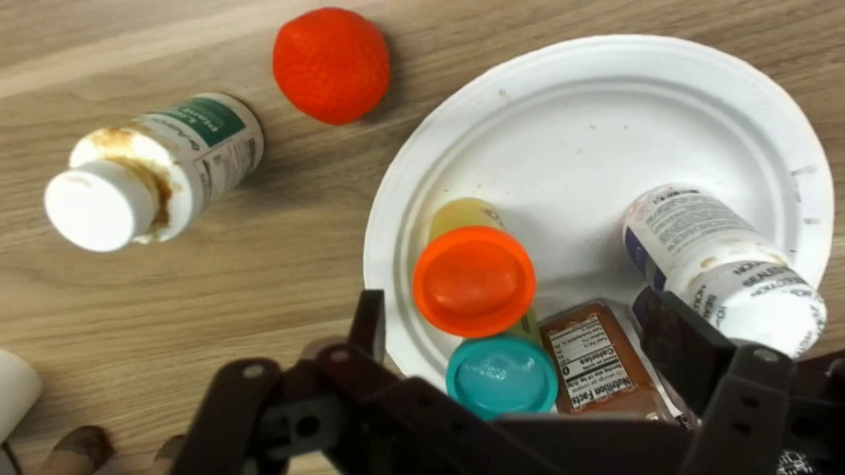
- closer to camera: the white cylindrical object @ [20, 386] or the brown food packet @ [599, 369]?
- the brown food packet
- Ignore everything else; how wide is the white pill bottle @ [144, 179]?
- 4 centimeters
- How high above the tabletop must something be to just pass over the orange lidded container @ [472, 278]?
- 6 centimeters
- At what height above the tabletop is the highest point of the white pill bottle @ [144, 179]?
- 10 centimeters
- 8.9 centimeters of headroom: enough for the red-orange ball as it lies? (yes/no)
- yes
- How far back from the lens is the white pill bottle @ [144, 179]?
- 15 centimeters
